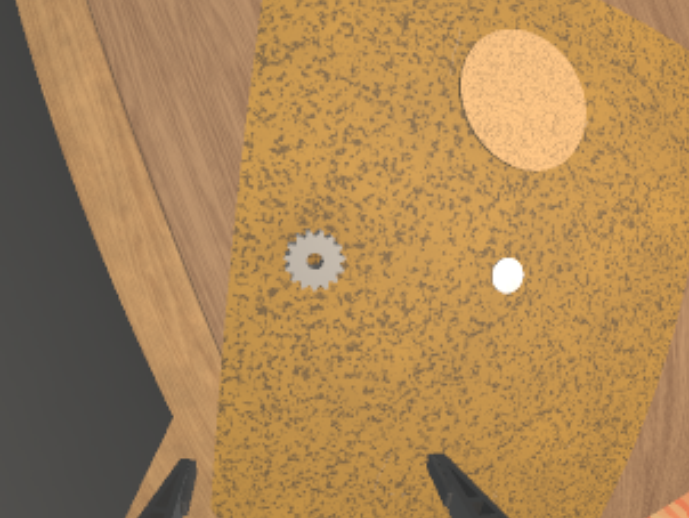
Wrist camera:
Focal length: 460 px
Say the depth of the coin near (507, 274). 0.261 metres.
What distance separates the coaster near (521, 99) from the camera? 0.245 metres.
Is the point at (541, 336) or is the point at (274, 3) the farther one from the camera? The point at (541, 336).
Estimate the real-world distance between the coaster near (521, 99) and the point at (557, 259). 0.097 metres.
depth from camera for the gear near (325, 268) 0.232 metres.
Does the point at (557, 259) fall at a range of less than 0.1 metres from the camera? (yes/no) No.
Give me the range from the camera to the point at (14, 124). 0.640 metres.
